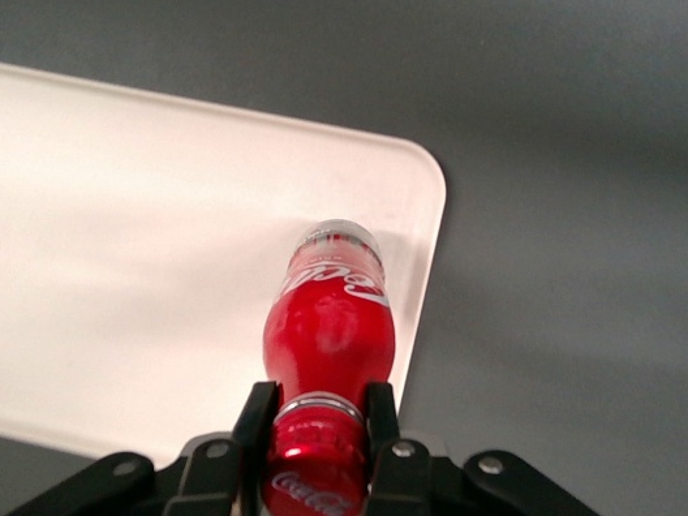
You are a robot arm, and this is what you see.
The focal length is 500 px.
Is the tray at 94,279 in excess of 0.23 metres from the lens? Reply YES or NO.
YES

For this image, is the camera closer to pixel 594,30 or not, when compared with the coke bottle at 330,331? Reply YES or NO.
NO

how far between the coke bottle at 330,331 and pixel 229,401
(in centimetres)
Around 22.4 centimetres.

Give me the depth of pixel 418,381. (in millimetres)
It's about 355 millimetres away.

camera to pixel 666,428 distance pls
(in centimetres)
Approximately 35.0 centimetres.

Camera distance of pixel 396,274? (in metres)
It's 0.340 metres away.

